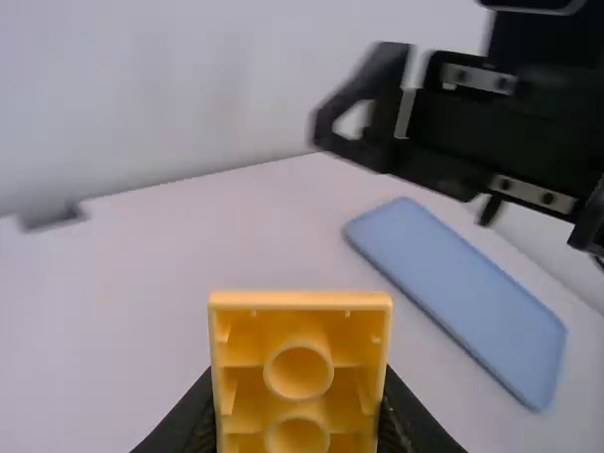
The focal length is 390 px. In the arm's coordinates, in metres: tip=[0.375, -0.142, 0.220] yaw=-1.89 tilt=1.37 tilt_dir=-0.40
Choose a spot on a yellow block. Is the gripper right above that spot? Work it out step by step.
Yellow block: at (299, 398)
Spot straight below the gripper: (297, 382)
Error right in the picture ≈ -0.004 m
Error up in the picture ≈ -0.012 m
Picture right, in the arm's axes = (cos(yaw), sin(yaw)) = (cos(-1.89), sin(-1.89)) = (-0.314, -0.949)
Picture up, in the arm's axes = (-sin(yaw), cos(yaw)) = (0.949, -0.314)
Move = error right × picture right + error up × picture up = -0.004 × (-0.314, -0.949) + (-0.012) × (0.949, -0.314) = (-0.010, 0.008) m
Target = tip + move = (0.375, -0.142) + (-0.010, 0.008) = (0.365, -0.134) m
Distance to move = √((-0.010)² + 0.008²) = 0.013 m
Lined up (within 0.02 m)? 0.013 < 0.02, so yes
